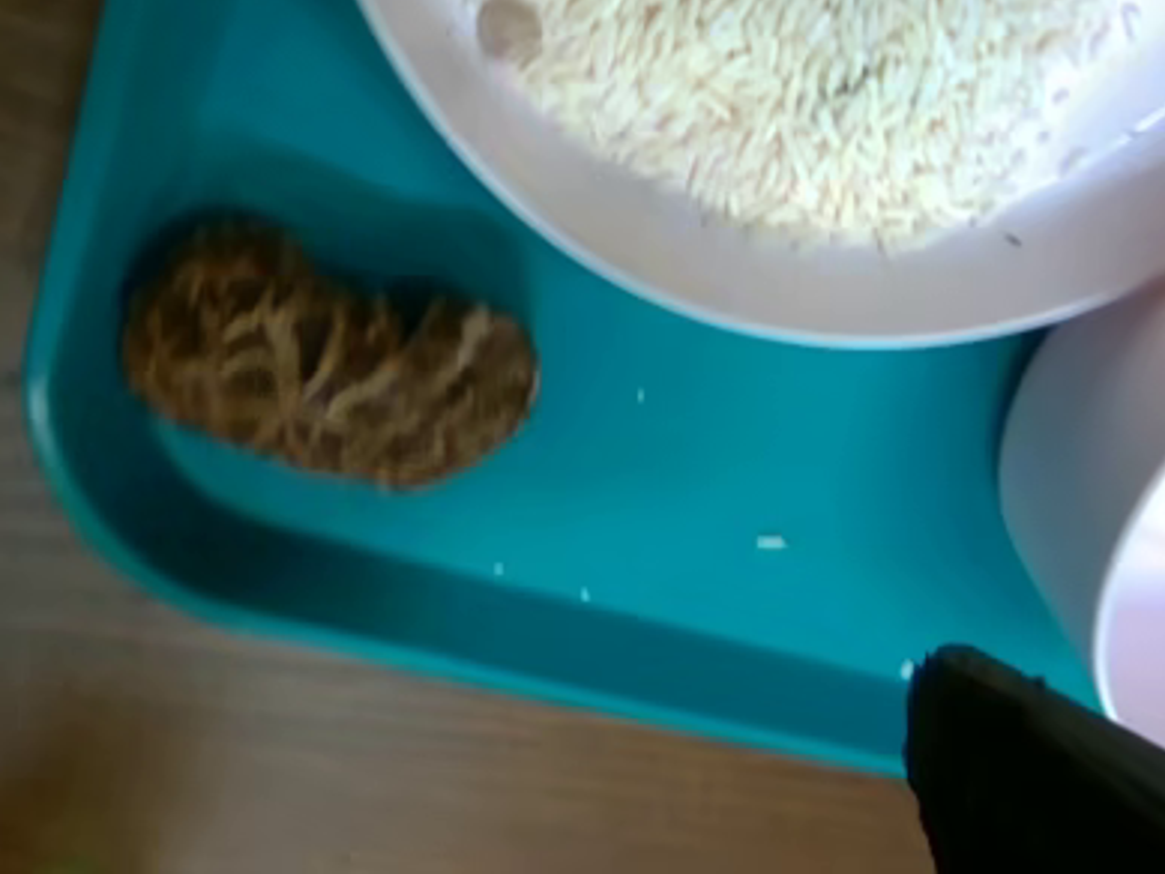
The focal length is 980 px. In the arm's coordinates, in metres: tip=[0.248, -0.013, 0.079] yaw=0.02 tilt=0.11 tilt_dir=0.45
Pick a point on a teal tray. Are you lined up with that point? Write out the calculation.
Teal tray: pixel (570, 579)
Going straight down, the gripper lands at: (403, 387)
Gap right in the picture: about 0.036 m
Gap up in the picture: about -0.060 m
Picture right, in the arm's axes = (cos(yaw), sin(yaw)) = (cos(0.02), sin(0.02)) = (1.000, 0.020)
Picture up, in the arm's axes = (-sin(yaw), cos(yaw)) = (-0.020, 1.000)
Move = gap right * picture right + gap up * picture up = 0.036 * (1.000, 0.020) + (-0.060) * (-0.020, 1.000) = (0.037, -0.059) m
Target = tip + move = (0.248, -0.013) + (0.037, -0.059) = (0.285, -0.072) m
Length of the move = sqrt(0.037^2 + (-0.059)^2) = 0.070 m
Lined up (within 0.02 m)? 0.070 >= 0.02, so no
